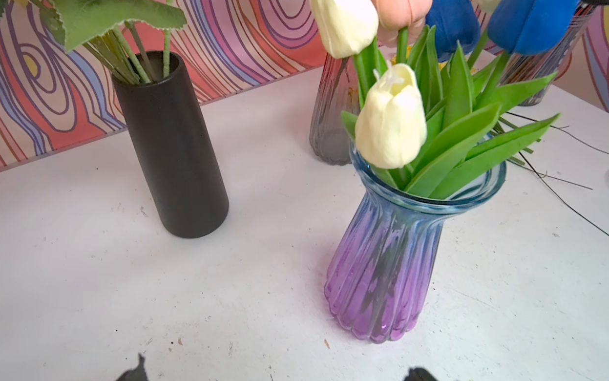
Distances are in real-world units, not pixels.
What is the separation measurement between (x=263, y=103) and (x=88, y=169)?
33.6cm

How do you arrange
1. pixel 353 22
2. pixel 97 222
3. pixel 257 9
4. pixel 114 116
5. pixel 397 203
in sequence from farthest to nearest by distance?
pixel 257 9, pixel 114 116, pixel 97 222, pixel 397 203, pixel 353 22

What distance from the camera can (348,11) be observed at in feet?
0.604

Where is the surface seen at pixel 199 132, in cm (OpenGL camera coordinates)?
(-11.7, 5.9, -35.6)

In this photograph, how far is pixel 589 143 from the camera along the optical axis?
587mm

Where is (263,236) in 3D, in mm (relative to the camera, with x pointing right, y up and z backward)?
(-58, -60, -444)

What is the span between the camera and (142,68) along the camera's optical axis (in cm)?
30.6

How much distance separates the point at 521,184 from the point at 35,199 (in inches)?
29.19

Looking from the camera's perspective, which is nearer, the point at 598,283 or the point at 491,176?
the point at 491,176

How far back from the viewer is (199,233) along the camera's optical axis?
429 mm

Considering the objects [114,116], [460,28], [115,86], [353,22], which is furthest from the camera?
[114,116]

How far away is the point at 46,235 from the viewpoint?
0.428 meters

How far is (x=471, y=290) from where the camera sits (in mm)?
405

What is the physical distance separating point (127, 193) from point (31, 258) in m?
0.148

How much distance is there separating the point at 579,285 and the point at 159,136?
50.5 centimetres

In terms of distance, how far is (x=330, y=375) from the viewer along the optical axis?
33.5cm

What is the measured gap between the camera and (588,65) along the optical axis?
2.319 feet

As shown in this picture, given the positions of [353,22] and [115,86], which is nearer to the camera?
[353,22]

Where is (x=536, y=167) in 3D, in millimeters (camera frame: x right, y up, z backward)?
(355, 32, -548)

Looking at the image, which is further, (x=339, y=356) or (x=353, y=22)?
(x=339, y=356)

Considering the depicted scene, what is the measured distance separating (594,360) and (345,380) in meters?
0.257

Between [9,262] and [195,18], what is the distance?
468 millimetres

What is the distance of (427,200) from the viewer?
0.203 metres
